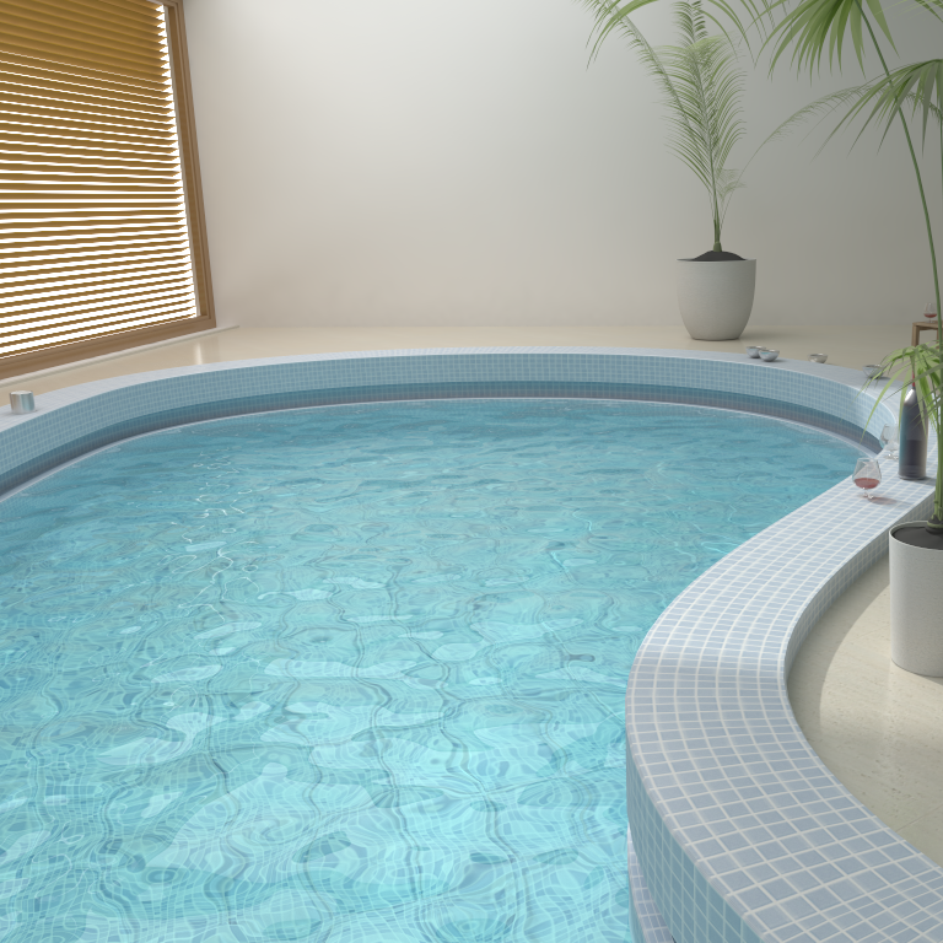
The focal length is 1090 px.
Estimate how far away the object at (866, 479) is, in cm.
388.5
